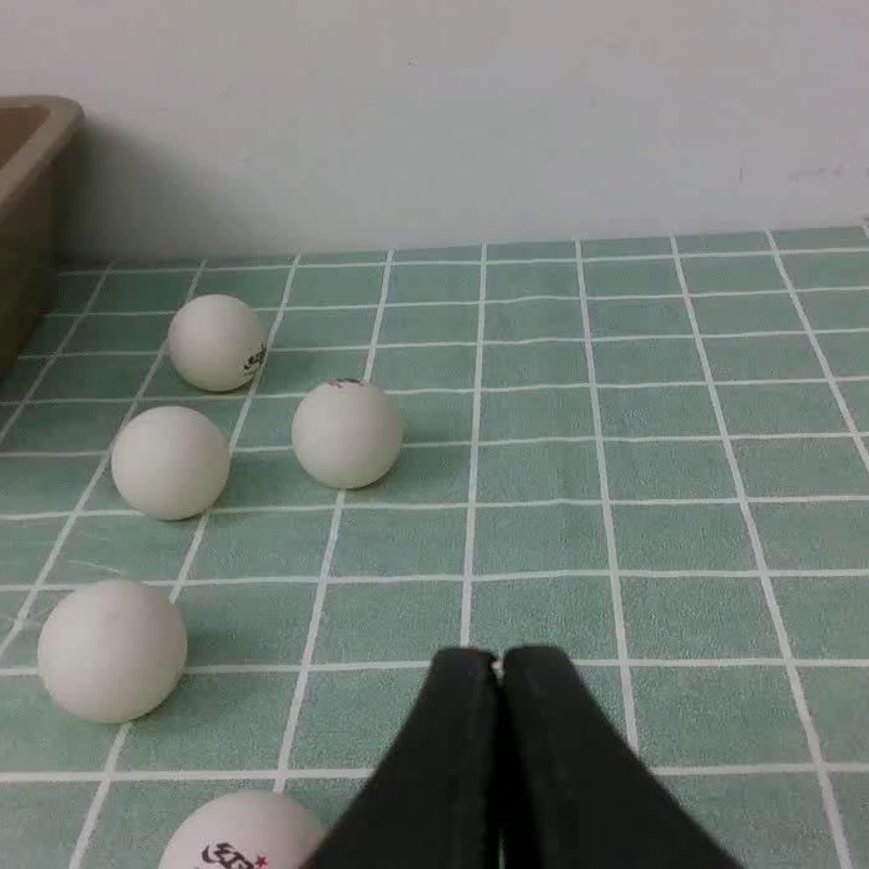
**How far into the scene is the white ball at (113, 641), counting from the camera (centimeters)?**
32 centimeters

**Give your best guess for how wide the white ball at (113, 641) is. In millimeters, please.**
40 millimeters

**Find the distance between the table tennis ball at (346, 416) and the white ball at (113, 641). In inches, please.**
5 inches

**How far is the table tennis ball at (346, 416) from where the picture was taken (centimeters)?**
40 centimeters

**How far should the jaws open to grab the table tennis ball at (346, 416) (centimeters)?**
4 centimeters

